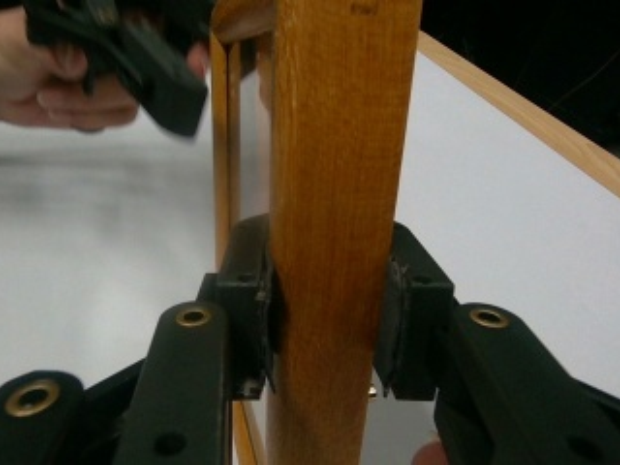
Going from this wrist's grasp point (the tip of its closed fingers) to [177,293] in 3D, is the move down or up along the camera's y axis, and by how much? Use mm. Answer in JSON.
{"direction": "down", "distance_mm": 31}

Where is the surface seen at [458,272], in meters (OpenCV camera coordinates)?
(0.096, 0.026, 0.284)

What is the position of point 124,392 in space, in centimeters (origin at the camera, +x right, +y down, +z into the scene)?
(-2.9, 2.5, 6.4)

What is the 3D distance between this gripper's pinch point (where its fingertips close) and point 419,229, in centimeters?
21.1

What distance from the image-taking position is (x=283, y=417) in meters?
0.09

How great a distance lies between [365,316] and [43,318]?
0.22 meters

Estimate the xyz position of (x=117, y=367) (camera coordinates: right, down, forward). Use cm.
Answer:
(-10.2, 7.1, 21.5)

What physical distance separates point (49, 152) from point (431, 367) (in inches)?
14.33

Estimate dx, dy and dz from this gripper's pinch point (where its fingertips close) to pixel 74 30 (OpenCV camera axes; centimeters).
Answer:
(-8.3, -7.8, 2.9)

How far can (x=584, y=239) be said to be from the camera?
31.8cm

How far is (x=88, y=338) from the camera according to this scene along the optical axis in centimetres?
22.5

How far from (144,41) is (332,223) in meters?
0.11

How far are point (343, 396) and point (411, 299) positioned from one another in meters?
0.03

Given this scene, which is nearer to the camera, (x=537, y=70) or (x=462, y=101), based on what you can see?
(x=462, y=101)

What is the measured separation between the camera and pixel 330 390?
3.51 inches

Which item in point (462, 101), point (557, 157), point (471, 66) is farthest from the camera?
point (471, 66)

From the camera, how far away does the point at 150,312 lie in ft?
0.79

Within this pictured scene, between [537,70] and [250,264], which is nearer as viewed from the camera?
[250,264]

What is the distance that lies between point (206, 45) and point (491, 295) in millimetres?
221

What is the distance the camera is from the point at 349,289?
0.267 feet

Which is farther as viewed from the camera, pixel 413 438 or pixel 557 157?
pixel 557 157

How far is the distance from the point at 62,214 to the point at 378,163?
287 millimetres

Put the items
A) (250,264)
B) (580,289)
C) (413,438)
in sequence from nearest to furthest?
1. (250,264)
2. (413,438)
3. (580,289)

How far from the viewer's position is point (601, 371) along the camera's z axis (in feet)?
0.80

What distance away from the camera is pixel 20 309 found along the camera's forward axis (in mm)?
232

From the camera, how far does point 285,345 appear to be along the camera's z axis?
8.6 cm

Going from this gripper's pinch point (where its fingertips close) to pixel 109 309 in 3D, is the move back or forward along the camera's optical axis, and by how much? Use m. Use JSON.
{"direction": "forward", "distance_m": 0.126}
